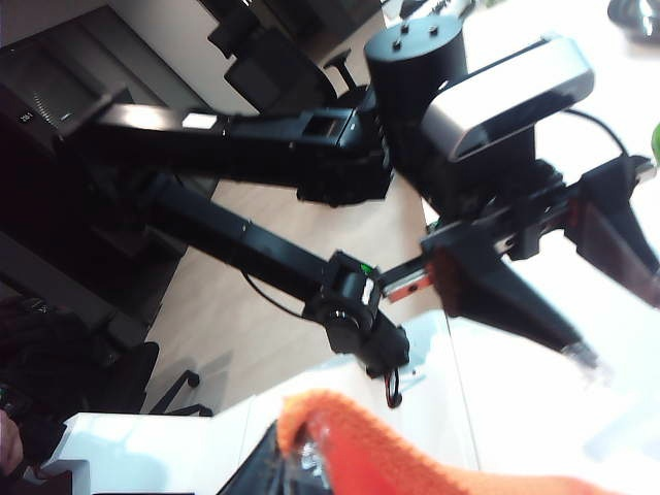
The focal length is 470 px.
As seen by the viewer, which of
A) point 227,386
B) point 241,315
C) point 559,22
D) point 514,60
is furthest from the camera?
point 241,315

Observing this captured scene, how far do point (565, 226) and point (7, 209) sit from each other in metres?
3.480

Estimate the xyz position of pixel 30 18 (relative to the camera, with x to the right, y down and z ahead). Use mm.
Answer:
(-2421, -1807, 3701)

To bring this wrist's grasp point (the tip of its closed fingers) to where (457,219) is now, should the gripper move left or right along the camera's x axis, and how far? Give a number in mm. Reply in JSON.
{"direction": "right", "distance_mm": 81}

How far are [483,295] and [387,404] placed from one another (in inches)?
12.70

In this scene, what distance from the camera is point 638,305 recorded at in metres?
0.411

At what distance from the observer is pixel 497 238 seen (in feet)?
0.891

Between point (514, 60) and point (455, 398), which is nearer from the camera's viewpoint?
point (514, 60)

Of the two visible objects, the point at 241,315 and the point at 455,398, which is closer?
the point at 455,398

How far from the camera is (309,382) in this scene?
0.654 meters

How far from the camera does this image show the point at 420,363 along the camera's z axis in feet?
1.759

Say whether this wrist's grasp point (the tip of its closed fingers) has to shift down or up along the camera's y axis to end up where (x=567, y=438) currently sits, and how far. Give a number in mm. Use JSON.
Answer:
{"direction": "down", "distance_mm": 116}

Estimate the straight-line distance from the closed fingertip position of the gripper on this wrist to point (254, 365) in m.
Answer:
1.922

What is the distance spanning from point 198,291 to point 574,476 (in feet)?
9.602

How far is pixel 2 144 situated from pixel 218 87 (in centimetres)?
244.0

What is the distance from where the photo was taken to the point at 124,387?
6.389 feet

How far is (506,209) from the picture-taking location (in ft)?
0.863

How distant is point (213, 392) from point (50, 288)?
154.4cm

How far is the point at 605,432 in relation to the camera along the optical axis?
1.174ft

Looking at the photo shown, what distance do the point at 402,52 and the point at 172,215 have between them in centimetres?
30.2

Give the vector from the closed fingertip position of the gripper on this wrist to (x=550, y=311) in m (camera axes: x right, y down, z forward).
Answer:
(0.110, -0.006, 0.126)

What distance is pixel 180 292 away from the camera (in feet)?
10.893

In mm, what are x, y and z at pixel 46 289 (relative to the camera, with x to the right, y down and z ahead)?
(-1755, 263, 2863)

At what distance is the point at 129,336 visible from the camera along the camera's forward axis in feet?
10.356

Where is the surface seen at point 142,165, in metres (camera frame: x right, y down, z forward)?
(-0.178, -0.074, 0.435)

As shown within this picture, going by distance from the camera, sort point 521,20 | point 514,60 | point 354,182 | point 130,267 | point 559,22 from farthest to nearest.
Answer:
point 130,267 > point 521,20 > point 559,22 > point 354,182 > point 514,60

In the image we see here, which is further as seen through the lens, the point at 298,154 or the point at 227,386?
the point at 227,386
